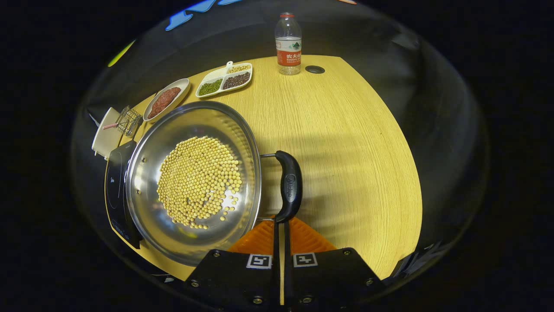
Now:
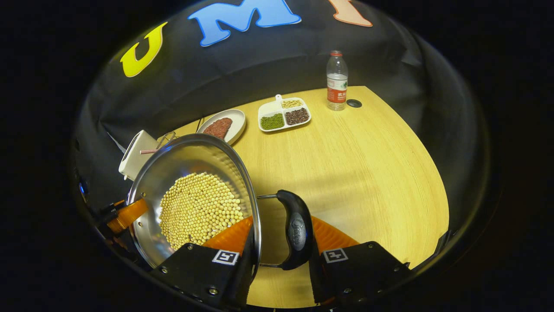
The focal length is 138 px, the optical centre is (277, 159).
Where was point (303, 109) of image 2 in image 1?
[247, 73]
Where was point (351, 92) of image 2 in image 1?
[316, 59]
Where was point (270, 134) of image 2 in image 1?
hidden
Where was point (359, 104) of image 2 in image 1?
[321, 70]
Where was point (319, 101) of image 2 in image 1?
[272, 66]
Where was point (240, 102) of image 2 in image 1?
[194, 72]
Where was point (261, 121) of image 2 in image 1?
[200, 88]
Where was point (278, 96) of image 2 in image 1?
[229, 63]
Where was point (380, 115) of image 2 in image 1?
[345, 83]
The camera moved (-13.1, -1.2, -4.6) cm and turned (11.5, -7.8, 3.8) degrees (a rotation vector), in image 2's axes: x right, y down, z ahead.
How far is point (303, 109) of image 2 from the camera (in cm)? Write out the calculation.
In image 1: (247, 73)
Lens distortion: too large to triangulate
Depth: about 40.4 cm
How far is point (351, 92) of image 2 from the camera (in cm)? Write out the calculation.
In image 1: (316, 59)
Lens distortion: too large to triangulate
Depth: about 43.3 cm
